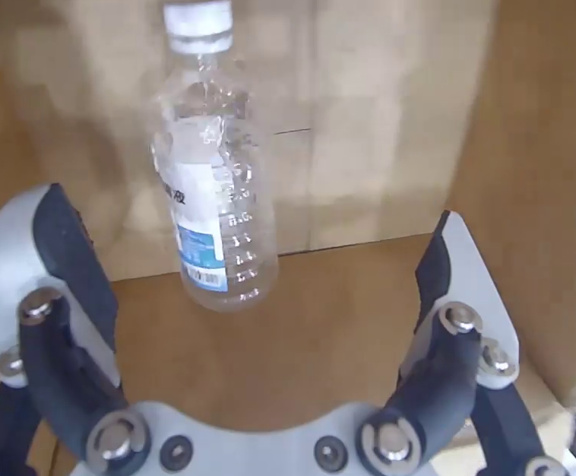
Q: Length of the straight line joining the point at (525, 230) and the point at (488, 373)? Give it in mm. Roughly is fine. Reply in plain English.
A: The vector from the point at (525, 230) to the point at (488, 373) has a length of 174 millimeters.
Q: The point at (193, 34) is less than 200 millimeters from camera, true?
A: yes
Q: Distance of the point at (488, 373) from the lens? Give it in mm. Roughly is fine. Reply in plain English.
A: In this image, the depth of the point at (488, 373) is roughly 89 millimeters.
Q: Which lies at the greater depth: the point at (397, 55) or the point at (231, 324)? Reply in plain English.
A: In this photo, of the point at (397, 55) and the point at (231, 324), the more distant one is the point at (231, 324).
Q: Range to the point at (525, 230)? Give it in mm. Roughly is fine. Reply in plain English.
A: From where the picture was taken, the point at (525, 230) is about 228 millimeters away.
